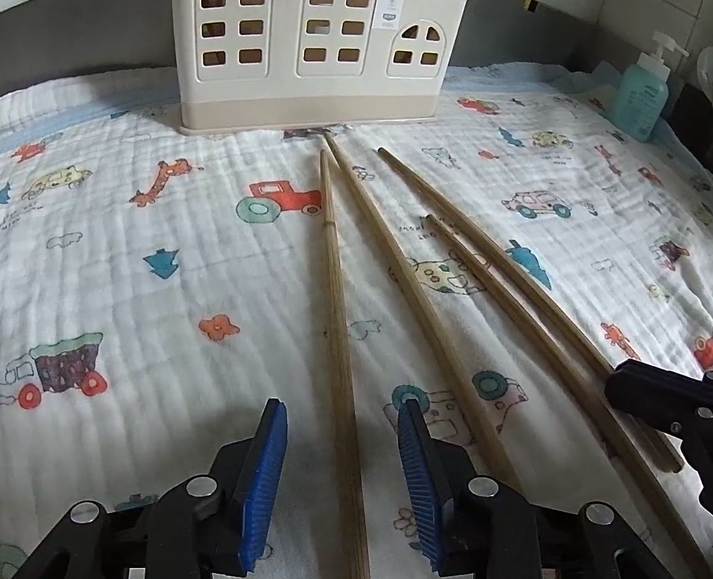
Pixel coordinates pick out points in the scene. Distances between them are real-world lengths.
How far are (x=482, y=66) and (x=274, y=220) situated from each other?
0.407 m

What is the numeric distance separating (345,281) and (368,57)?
159 millimetres

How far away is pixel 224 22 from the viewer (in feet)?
0.598

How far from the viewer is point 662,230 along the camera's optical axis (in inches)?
10.01

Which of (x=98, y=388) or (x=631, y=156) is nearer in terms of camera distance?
(x=98, y=388)

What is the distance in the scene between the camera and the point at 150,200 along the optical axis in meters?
0.185

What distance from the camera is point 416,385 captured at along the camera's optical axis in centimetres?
14.0

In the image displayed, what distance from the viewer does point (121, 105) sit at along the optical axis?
252 mm

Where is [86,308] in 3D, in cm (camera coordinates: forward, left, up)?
(13.8, 11.1, -0.6)

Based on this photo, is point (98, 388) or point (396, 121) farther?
point (396, 121)

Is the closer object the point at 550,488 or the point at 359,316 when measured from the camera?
the point at 550,488

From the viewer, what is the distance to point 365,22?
8.11 inches

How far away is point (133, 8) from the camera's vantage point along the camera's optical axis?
0.232 metres

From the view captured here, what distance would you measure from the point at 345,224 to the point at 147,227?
9.7 centimetres

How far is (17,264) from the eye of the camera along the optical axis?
5.69 inches

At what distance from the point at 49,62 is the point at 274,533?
37.9 centimetres

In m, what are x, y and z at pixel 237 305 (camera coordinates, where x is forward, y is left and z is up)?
(0.151, 0.046, -0.006)

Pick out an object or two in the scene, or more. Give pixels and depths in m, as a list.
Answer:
- teal soap bottle (640, 92): 0.366 m
- cream house-shaped holder (313, 21): 0.197 m
- printed cloth (80, 254): 0.155 m
